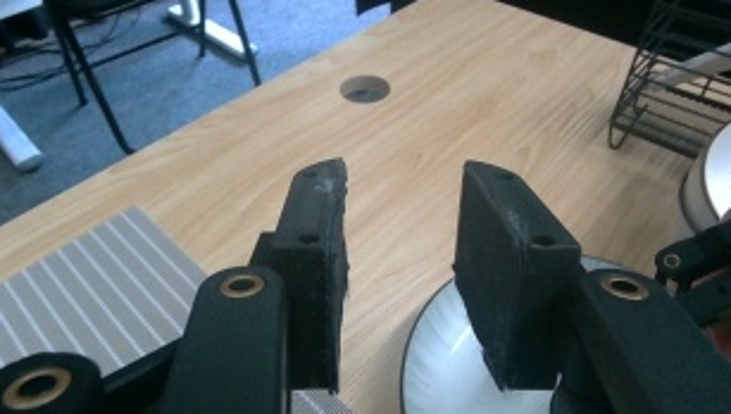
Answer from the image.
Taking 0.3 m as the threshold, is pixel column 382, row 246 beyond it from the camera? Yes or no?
Yes.

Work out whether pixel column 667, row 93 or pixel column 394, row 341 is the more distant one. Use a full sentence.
Of pixel column 667, row 93 and pixel column 394, row 341, the one with the larger depth is pixel column 667, row 93.

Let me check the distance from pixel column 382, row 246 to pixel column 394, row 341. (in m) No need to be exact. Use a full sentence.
The distance from pixel column 382, row 246 to pixel column 394, row 341 is 0.08 m.

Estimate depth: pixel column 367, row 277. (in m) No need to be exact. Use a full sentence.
Seen from the camera, pixel column 367, row 277 lies at a depth of 0.35 m.

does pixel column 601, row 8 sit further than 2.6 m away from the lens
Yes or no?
No.

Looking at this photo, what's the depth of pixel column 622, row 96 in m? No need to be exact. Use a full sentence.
Looking through the camera, pixel column 622, row 96 is about 0.41 m away.

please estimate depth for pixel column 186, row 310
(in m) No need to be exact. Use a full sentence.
Pixel column 186, row 310 lies at roughly 0.34 m from the camera.

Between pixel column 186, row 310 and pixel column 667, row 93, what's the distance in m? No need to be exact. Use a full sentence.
The distance of pixel column 186, row 310 from pixel column 667, row 93 is about 0.46 m.

